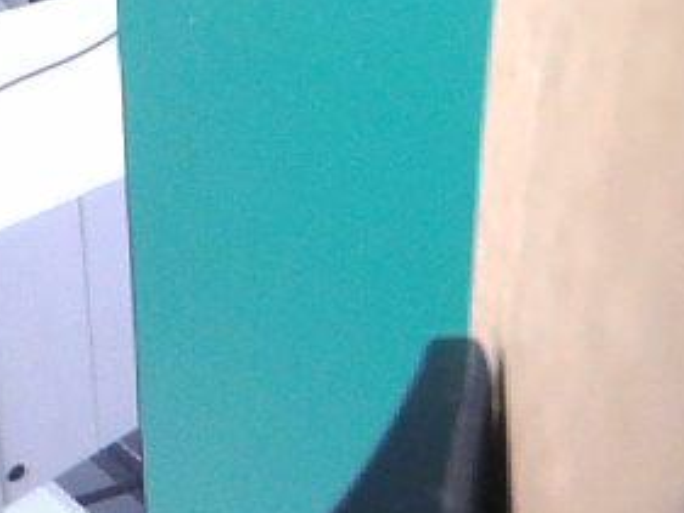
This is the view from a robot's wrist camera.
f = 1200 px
Question: distance from camera to point (410, 69)? Reply in plain English.
Answer: Around 34.8cm.

Question: distance from camera to point (303, 443)? Reply in plain English.
Answer: Around 47.9cm.

Question: distance from camera to point (473, 375)? Reply in plain English.
Answer: Around 10.7cm.

Question: distance from camera to point (278, 249)? Reply in plain English.
Answer: Around 43.4cm.

Question: distance from camera to point (368, 232)? Reply in plain English.
Answer: Around 39.4cm.

Question: distance from camera to point (441, 314)? Reply in plain English.
Answer: Around 38.6cm.

